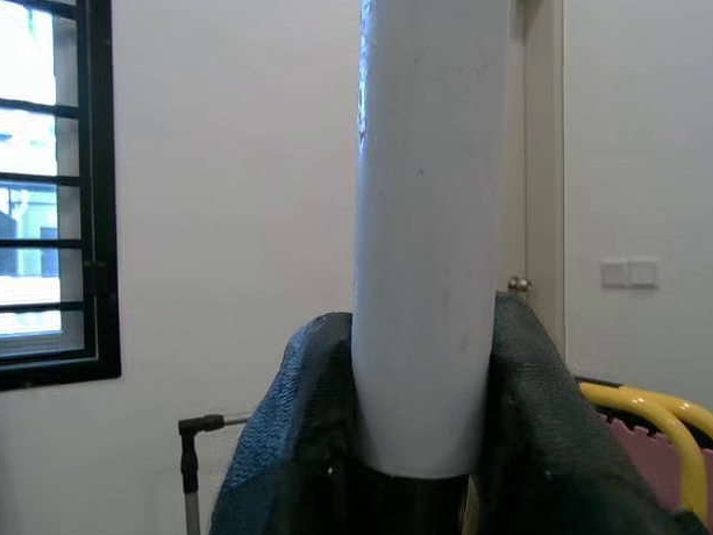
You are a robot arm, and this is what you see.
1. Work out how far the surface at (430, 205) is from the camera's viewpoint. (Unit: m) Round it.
0.06 m.
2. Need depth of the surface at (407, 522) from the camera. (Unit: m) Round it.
0.07 m.
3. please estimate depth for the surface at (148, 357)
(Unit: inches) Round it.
Looks like 35 in.
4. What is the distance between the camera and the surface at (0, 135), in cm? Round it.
That's 85 cm.
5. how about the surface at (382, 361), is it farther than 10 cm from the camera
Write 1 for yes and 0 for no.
0
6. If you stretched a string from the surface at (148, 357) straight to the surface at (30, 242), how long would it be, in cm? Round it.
About 30 cm, straight-line.
